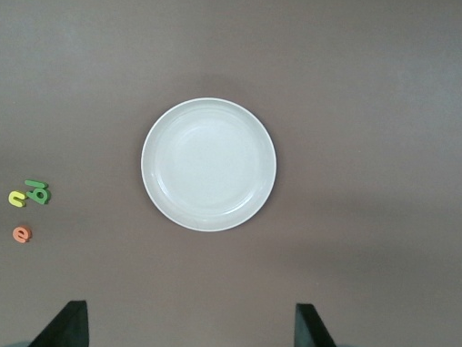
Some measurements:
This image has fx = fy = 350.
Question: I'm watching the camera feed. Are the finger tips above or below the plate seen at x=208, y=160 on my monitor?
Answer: below

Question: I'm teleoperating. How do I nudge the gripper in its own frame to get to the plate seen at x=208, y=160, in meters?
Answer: right 0.00, up 0.05, forward 0.38

